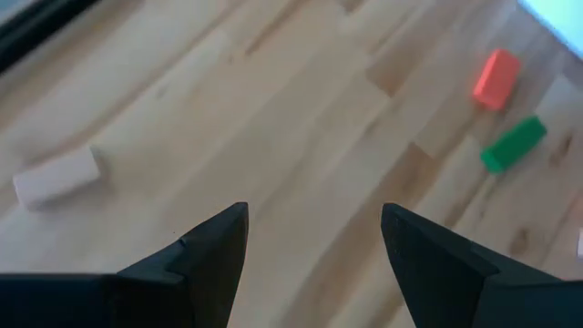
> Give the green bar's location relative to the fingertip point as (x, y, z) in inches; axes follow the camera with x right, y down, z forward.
(9.0, -1.8, 7.8)
